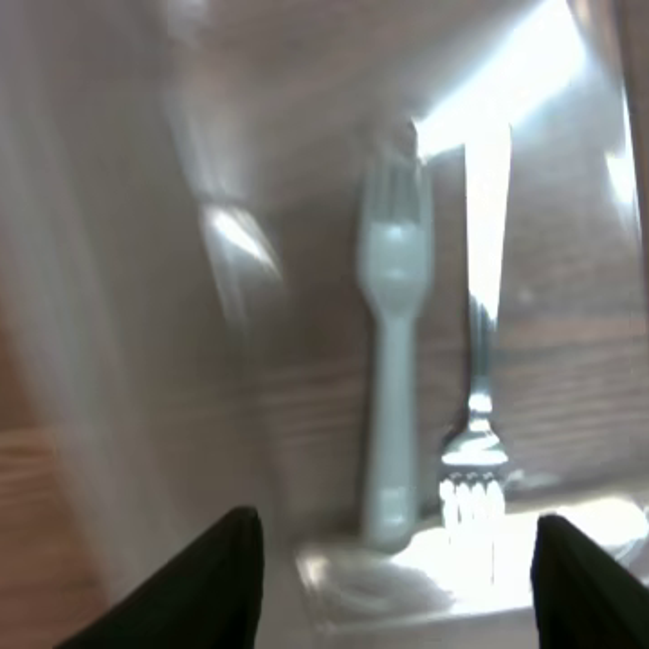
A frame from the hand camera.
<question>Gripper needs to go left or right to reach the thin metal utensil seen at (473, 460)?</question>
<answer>Right!</answer>
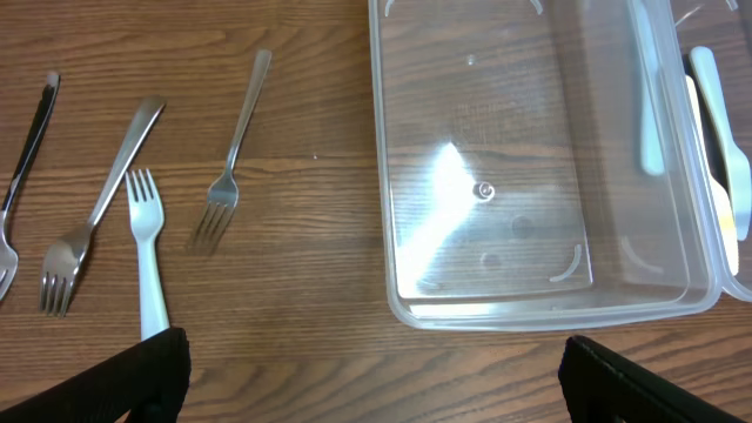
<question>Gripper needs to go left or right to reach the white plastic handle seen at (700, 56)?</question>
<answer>Right!</answer>
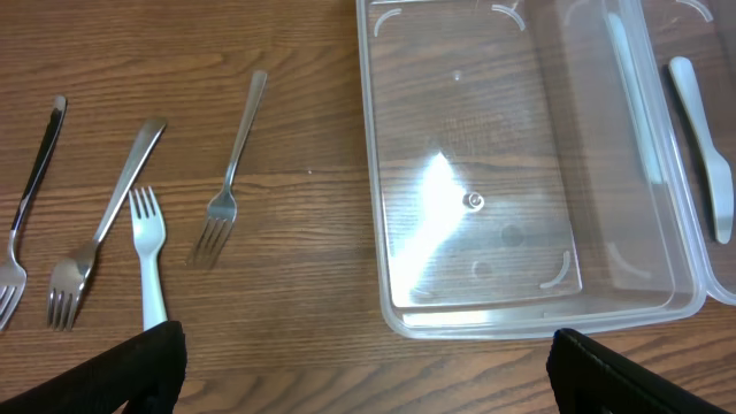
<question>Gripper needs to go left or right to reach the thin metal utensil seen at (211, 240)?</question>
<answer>Left!</answer>
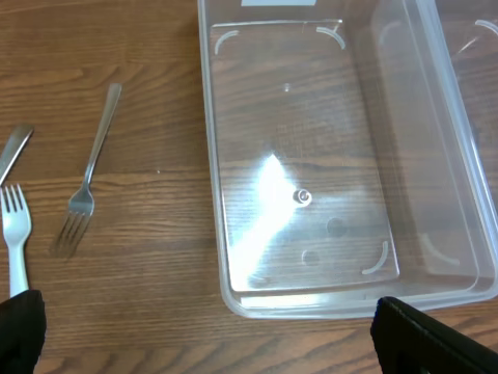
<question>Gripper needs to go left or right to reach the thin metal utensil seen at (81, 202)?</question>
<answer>Left!</answer>
